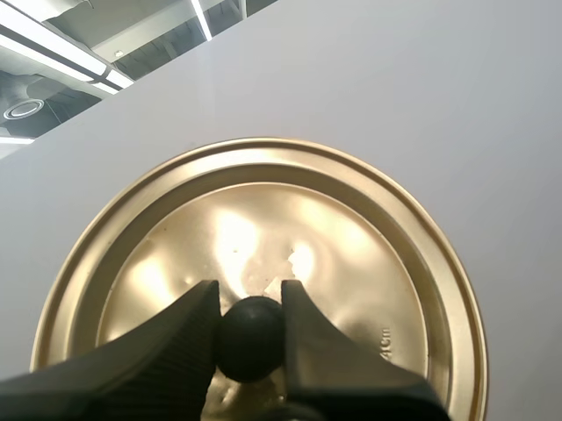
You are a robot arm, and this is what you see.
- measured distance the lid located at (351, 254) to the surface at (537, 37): 23.4 cm
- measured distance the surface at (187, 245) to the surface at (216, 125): 11.6 cm
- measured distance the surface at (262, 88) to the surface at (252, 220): 13.4 cm
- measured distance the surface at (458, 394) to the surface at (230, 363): 8.3 cm
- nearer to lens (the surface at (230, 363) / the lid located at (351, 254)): the surface at (230, 363)
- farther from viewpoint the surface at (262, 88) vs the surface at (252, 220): the surface at (262, 88)
